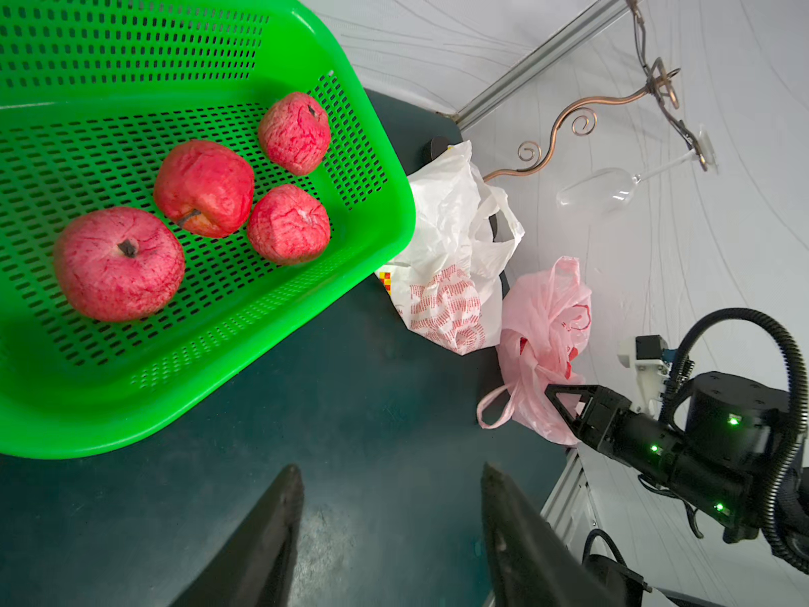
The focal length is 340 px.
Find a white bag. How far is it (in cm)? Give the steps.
Location: (441, 279)
Endpoints: (431, 340), (471, 164)
Size in pixels = sqrt((471 - 431)^2 + (340 - 164)^2) = 180 px
True size ≈ 24.4 cm
Distance = focal length * true size / size in pixels = 340 * 24.4 / 180 = 46.1 cm
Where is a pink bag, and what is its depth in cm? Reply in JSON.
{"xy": [548, 298], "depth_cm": 51.0}
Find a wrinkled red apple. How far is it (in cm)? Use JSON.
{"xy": [117, 249], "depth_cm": 21.4}
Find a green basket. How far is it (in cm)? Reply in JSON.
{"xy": [60, 93], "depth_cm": 25.8}
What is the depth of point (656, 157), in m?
0.572
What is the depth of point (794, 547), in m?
0.274
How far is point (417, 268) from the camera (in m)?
0.424
